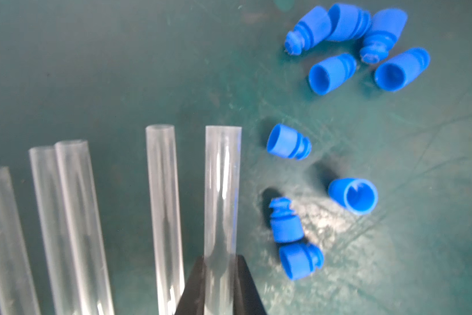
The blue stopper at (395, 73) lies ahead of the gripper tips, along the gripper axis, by 42 mm.
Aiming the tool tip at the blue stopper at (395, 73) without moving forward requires 89 mm right and 82 mm up.
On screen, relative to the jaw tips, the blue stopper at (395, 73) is higher.
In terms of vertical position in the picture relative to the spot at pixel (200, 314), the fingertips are further up.
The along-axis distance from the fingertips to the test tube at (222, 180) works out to 31 mm.
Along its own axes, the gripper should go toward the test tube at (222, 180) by 2 mm right and 30 mm up.
